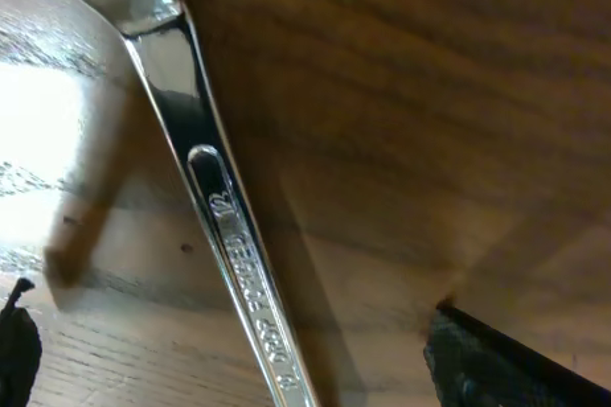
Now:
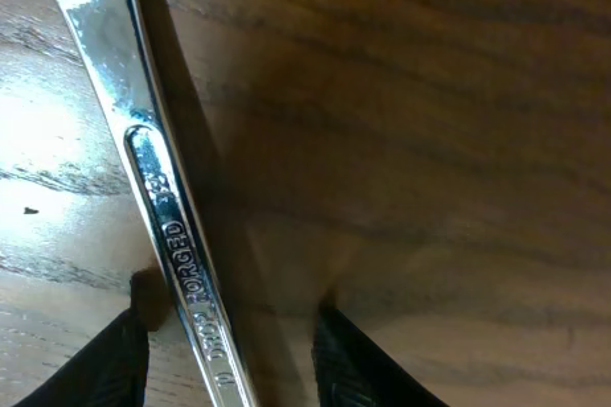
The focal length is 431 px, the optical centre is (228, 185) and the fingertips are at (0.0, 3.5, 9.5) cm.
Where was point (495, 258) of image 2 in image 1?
[509, 287]
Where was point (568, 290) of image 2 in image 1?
[575, 320]
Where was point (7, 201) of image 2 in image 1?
[47, 210]
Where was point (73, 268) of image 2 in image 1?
[107, 275]
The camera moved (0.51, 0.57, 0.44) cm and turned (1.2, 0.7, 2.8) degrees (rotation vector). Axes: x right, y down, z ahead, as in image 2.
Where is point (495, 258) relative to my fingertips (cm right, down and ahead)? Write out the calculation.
Same point in image 1: (509, 287)
Lens distortion: small
Without the rotation = (509, 287) rotated by (-1.2, -0.7, -2.8) degrees = (508, 282)
Shift in y = 282 − 258 = 24 px
Pixels from centre = 282 − 185 = 97 px
Depth = (focal length × move down − pixels from centre × move ahead) ÷ shift = (431 × 0.57 − 97 × 0.44) ÷ 24 = (245.67 − 42.68) ÷ 24 = 202.99 ÷ 24 = 8.5 cm
Right of the camera = (x − centre x) × depth ÷ focal length = (495 − 228) × 8.5 ÷ 431 = 5.3 cm
Down from the camera = (y − centre y) × depth ÷ focal length = (258 − 185) × 8.5 ÷ 431 = 1.4 cm
Offset = (right, down, depth) − fingertips = (5.3, 1.4, 8.5) − (0.0, 3.5, 9.5) = (5.3, -2.1, -1.0) cm
If I closed now, would that point be between the fingertips? no
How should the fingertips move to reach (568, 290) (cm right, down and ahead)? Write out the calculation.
Same point in image 1: (575, 320)
Lens distortion: small
Without the rotation = (575, 320) rotated by (-1.2, -0.7, -2.8) degrees = (575, 312)
Shift in y = 312 − 290 = 22 px
Pixels from centre = 312 − 185 = 127 px
Depth = (focal length × move down − pixels from centre × move ahead) ÷ shift = (431 × 0.57 − 127 × 0.44) ÷ 22 = (245.67 − 55.88) ÷ 22 = 189.79 ÷ 22 = 8.6 cm
Right of the camera = (x − centre x) × depth ÷ focal length = (568 − 228) × 8.6 ÷ 431 = 6.8 cm
Down from the camera = (y − centre y) × depth ÷ focal length = (290 − 185) × 8.6 ÷ 431 = 2.1 cm
Offset = (right, down, depth) − fingertips = (6.8, 2.1, 8.6) − (0.0, 3.5, 9.5) = (6.8, -1.4, -0.9) cm
If I closed now, would that point be between the fingertips? no
